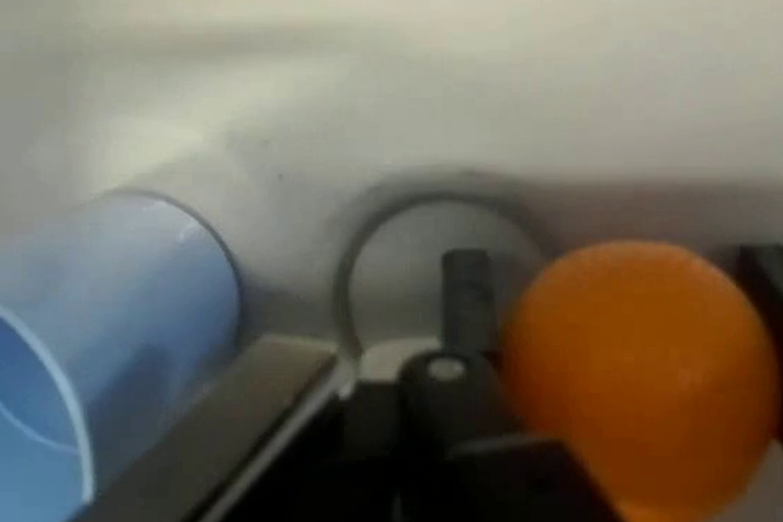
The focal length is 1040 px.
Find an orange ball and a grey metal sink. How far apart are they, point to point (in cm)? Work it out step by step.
Orange ball: pixel (646, 383), depth ≈ 13.7 cm
Grey metal sink: pixel (536, 36), depth ≈ 16.5 cm
Offset across the image ≈ 5.2 cm
Depth offset = 16.5 - 13.7 = 2.8 cm
Straight-line distance = sqrt(offset across the image^2 + depth offset^2) = sqrt(5.2^2 + 2.8^2) = 5.9 cm
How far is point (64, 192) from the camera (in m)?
0.184
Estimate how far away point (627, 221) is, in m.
0.168
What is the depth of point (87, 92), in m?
0.180
